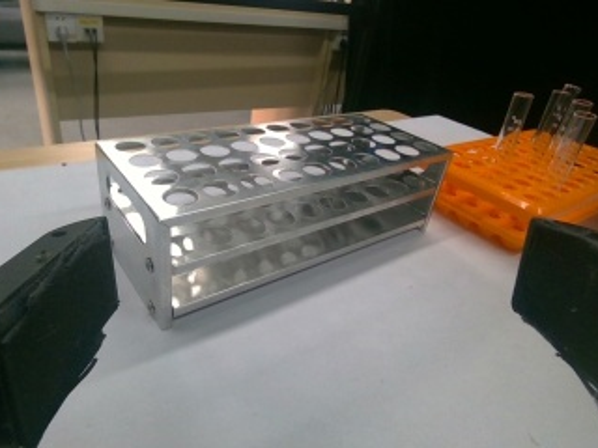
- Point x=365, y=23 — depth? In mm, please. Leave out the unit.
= 1457
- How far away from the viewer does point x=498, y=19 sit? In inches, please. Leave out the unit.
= 48.6
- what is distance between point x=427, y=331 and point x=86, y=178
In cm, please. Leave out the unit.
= 31.1
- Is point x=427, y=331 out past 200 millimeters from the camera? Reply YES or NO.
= YES
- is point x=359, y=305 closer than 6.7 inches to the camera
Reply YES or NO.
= NO
